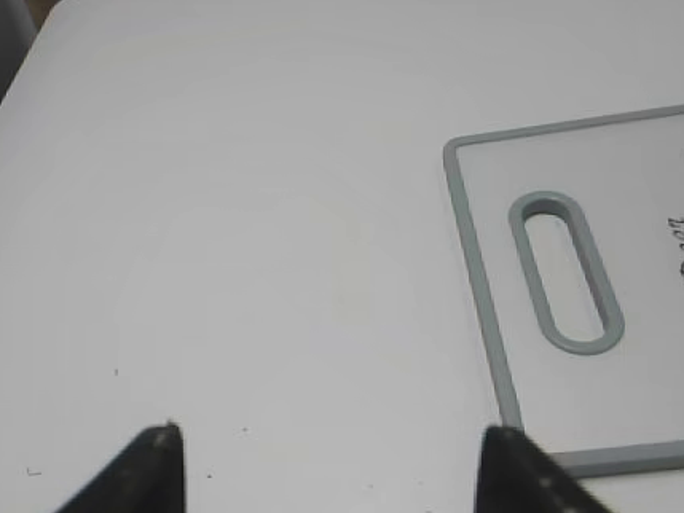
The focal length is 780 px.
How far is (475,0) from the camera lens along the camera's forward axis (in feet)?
2.03

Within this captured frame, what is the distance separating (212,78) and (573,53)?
0.26 m

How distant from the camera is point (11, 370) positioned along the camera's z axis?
42.9 centimetres

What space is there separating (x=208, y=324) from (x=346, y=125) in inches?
7.20

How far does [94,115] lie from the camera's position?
588 mm

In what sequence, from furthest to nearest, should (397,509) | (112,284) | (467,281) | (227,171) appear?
(227,171)
(112,284)
(467,281)
(397,509)

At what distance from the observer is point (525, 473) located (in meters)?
0.10

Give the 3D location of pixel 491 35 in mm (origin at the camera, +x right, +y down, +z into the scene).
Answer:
(109, -162, 585)

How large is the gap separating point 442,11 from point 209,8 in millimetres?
199

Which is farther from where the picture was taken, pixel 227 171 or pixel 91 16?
pixel 91 16

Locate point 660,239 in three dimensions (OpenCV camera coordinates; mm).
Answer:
(171, -9, 429)

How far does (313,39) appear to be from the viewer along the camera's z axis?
2.026 feet

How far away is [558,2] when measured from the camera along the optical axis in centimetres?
60.2

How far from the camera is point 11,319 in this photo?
1.494 feet

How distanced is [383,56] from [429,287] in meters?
0.23

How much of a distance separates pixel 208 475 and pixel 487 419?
5.34 inches

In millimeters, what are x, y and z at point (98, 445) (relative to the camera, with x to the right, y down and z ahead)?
(-123, 95, 389)

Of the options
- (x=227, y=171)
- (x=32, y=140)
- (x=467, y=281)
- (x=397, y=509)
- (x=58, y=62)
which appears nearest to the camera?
(x=397, y=509)

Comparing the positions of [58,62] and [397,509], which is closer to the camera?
[397,509]

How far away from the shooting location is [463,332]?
0.41 metres

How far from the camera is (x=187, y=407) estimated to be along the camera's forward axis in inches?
15.69

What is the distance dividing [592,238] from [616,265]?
0.071 feet
